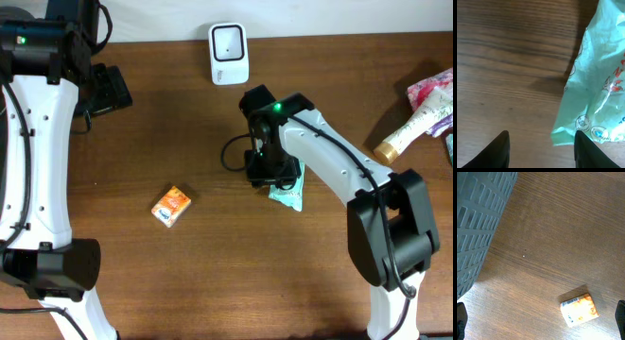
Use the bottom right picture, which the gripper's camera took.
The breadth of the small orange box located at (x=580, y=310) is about 3.2 in.
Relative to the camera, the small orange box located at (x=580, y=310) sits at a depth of 13.8 in.
